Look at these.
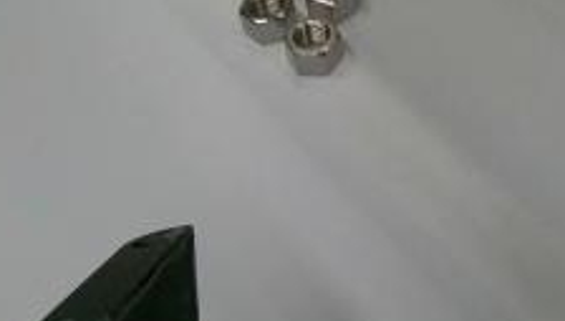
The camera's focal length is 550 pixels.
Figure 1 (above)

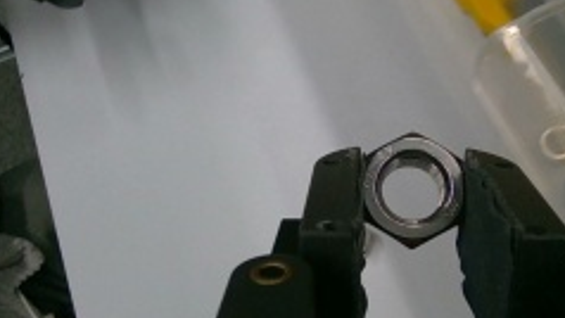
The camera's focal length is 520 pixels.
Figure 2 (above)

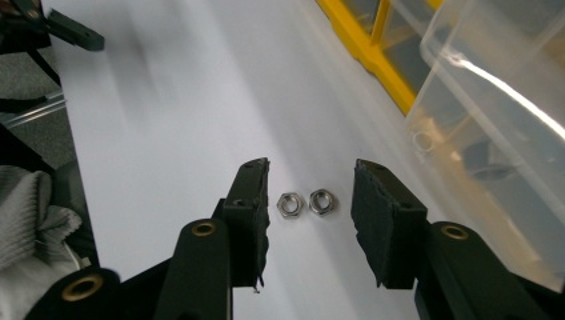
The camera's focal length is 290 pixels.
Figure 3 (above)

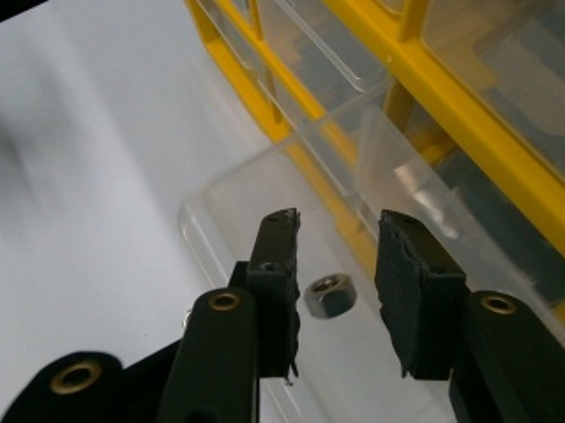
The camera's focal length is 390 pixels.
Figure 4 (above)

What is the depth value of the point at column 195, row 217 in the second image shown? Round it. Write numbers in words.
Thirteen inches
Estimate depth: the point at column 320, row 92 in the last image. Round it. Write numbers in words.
Nine inches
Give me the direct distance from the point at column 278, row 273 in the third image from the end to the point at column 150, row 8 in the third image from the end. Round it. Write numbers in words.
Fifteen inches
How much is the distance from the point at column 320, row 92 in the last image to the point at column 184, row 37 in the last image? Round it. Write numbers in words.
Eleven inches
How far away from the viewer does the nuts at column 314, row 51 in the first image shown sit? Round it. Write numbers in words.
Nine inches
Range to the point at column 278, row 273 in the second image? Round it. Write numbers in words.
Three inches
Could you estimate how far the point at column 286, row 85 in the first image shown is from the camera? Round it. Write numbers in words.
Nine inches
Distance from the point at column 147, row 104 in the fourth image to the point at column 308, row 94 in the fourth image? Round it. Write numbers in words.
Nine inches
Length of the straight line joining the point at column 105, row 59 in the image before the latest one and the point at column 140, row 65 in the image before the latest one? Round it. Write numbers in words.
Two inches
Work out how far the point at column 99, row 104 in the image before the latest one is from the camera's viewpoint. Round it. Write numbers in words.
Thirteen inches
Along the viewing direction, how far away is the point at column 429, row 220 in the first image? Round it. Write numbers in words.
Seven inches
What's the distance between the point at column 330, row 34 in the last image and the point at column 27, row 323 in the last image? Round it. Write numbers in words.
Thirteen inches
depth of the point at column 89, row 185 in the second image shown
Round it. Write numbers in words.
Fifteen inches
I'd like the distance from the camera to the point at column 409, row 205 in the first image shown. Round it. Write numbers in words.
Seven inches
